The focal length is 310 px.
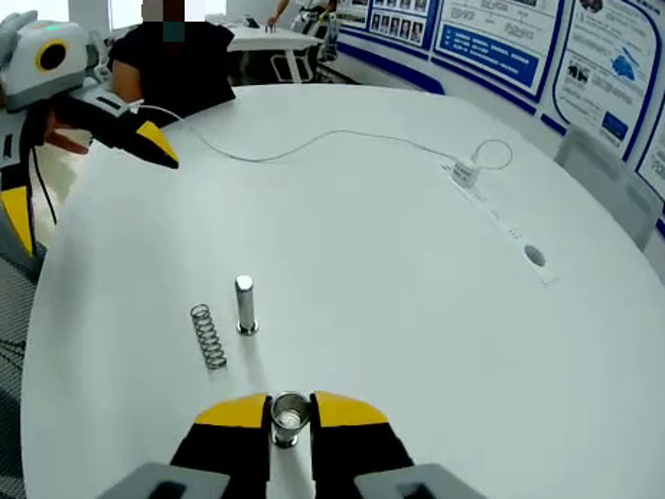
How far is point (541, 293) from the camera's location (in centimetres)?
31.1

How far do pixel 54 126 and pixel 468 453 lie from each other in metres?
0.450

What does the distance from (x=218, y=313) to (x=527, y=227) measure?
451 mm

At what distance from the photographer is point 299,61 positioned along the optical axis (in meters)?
2.034

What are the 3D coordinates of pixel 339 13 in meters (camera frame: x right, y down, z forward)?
(0.224, -3.341, 3.375)

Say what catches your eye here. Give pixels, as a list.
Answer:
- spring-wrapped silver metal pin (289, 418)

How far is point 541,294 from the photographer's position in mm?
310

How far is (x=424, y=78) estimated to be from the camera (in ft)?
8.328

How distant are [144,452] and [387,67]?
11.994 ft

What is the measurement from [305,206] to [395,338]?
181 millimetres

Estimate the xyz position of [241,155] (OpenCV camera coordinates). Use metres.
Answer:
(-0.130, -0.139, 0.416)

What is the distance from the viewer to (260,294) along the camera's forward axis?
0.251m

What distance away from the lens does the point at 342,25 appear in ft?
11.204

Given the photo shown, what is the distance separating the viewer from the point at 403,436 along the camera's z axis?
184 millimetres

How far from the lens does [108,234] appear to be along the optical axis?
10.48 inches

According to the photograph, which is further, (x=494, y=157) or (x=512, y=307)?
(x=494, y=157)

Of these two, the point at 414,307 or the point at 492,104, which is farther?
the point at 492,104

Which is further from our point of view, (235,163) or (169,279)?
(235,163)
